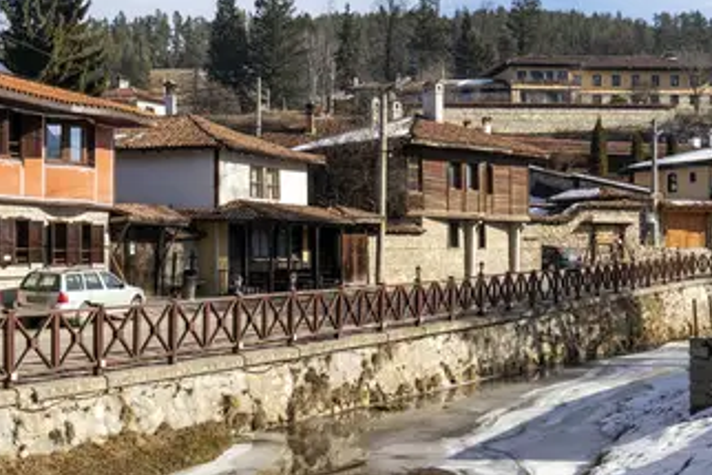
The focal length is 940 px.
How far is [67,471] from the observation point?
1235 centimetres

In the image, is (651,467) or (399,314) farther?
(399,314)

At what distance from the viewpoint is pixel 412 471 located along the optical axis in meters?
14.4

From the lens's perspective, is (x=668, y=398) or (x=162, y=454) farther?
(x=668, y=398)

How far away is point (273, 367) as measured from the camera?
17254 millimetres

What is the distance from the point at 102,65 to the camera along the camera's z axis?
42.1 m

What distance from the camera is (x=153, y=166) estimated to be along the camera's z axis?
104 ft

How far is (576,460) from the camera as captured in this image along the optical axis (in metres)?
14.7

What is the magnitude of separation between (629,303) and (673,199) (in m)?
28.8

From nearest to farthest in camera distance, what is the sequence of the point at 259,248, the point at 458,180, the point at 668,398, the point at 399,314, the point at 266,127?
1. the point at 668,398
2. the point at 399,314
3. the point at 259,248
4. the point at 458,180
5. the point at 266,127

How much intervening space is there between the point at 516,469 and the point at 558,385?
28.8 ft

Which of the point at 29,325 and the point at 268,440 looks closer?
the point at 268,440

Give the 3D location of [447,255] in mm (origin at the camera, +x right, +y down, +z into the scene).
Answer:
(3599, 687, 37853)

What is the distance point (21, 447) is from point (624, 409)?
448 inches

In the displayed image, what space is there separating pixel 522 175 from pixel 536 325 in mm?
16865

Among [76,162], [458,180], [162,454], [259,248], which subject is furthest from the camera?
[458,180]

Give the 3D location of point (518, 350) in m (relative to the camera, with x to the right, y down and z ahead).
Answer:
(4.28, 2.99, 25.58)

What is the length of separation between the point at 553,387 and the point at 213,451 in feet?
34.1

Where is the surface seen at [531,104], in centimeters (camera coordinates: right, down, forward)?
(1446, -1104, 7929)

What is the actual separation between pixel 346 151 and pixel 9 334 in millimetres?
27077

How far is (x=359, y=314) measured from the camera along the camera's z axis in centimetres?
2053

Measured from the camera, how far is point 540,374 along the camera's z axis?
2512 centimetres

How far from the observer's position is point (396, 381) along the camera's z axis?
67.9ft
